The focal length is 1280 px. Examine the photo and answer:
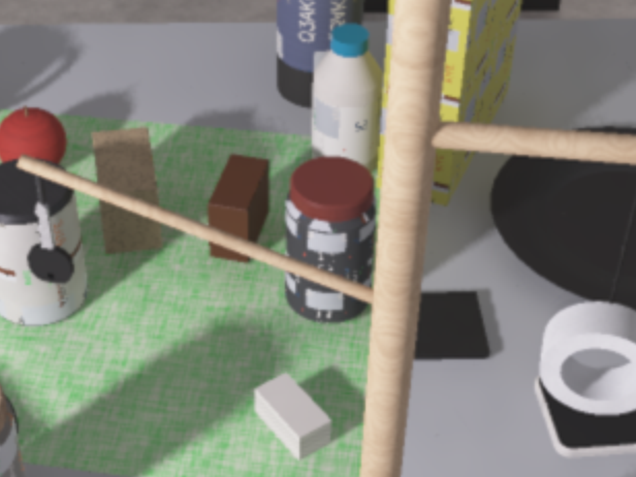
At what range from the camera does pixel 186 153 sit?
43.71 inches

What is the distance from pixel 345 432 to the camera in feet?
2.905

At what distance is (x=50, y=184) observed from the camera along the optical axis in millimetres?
904

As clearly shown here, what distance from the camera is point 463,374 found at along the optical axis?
3.047 ft

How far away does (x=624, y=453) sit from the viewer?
87.8cm

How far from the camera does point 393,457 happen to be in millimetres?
635

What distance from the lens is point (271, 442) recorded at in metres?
0.876

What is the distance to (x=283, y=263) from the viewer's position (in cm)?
57.1

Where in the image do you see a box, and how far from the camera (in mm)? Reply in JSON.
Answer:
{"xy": [240, 203], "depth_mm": 977}
